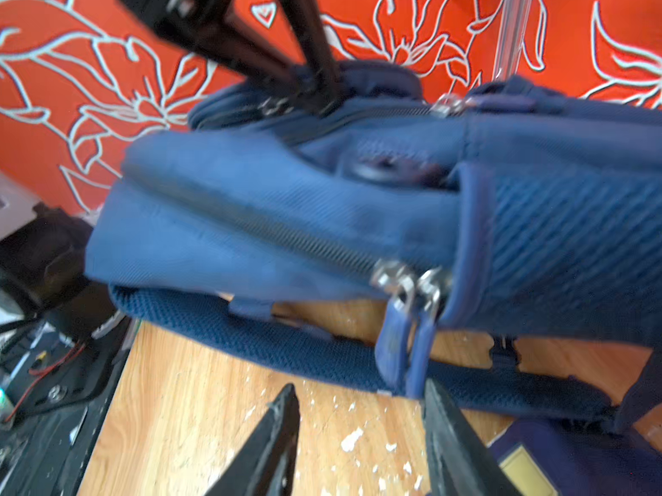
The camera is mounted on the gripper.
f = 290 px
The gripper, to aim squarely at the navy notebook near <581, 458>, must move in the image down.
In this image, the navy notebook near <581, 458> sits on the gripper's right.
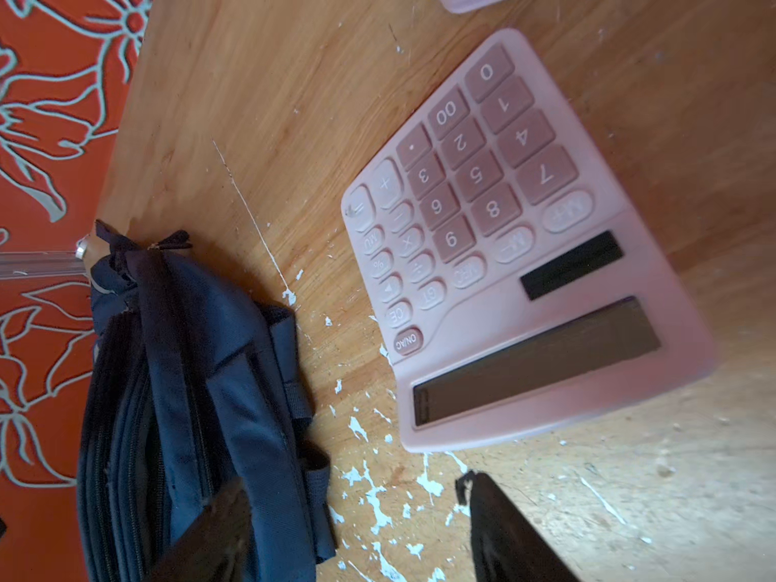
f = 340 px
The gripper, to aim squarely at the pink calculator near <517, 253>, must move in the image up.
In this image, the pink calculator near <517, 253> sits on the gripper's right.
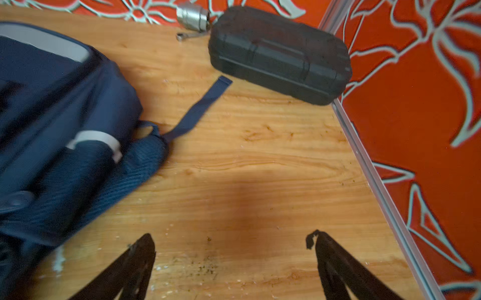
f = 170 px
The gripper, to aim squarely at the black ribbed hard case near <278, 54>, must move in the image up.
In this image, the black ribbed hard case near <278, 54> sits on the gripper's right.
